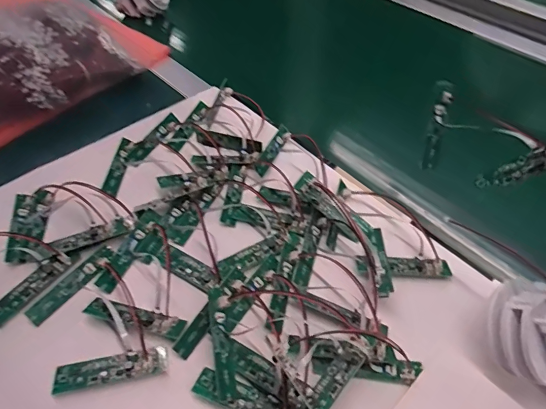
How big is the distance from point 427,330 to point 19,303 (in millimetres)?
342

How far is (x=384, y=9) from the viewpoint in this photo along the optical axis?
1092 millimetres

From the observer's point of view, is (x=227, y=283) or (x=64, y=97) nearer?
(x=227, y=283)

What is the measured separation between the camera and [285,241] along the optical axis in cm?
36.9

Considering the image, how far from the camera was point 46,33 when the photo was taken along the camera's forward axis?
1.652 feet

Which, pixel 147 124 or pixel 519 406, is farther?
pixel 147 124

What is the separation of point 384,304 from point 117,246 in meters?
0.24

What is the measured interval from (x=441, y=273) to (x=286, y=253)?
137 mm

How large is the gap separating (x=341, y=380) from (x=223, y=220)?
0.19 m

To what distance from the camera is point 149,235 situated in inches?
15.16

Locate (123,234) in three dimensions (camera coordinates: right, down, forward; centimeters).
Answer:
(-14.1, 2.9, 38.2)

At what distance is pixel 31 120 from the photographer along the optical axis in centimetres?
50.0

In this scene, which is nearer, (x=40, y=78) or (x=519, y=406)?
(x=519, y=406)

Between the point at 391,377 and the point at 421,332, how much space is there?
0.05 meters

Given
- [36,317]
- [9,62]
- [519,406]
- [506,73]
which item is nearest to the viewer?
[519,406]

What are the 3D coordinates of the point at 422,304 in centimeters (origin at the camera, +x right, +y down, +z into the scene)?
(12.4, 8.3, 33.3)

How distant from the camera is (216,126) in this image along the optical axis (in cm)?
48.7

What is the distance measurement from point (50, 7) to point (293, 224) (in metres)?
0.42

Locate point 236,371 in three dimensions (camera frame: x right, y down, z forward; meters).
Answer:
(-0.027, 0.125, 0.301)

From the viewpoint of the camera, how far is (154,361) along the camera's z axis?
0.31 metres

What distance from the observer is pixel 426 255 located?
0.36m

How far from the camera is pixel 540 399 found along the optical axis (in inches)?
11.17

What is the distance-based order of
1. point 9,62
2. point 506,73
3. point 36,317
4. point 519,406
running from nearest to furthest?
point 519,406, point 36,317, point 9,62, point 506,73
